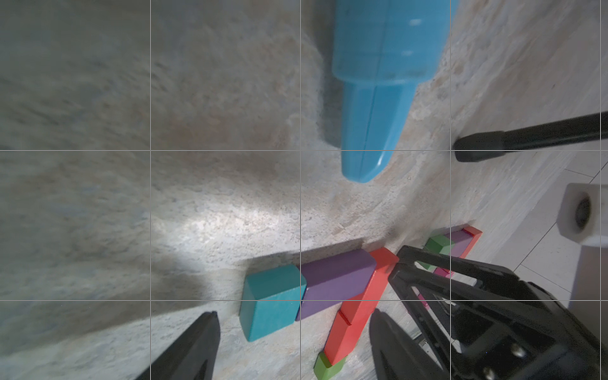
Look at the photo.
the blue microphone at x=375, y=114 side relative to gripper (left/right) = right
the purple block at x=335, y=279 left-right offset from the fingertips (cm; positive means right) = +2.2
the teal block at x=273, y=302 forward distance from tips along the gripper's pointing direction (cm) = 0.7
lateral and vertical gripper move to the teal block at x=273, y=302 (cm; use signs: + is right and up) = -1.1, +0.1
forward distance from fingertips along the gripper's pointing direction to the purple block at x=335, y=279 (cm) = 2.6
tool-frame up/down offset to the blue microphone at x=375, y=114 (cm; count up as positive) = +8.0
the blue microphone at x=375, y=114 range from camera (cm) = 6.8
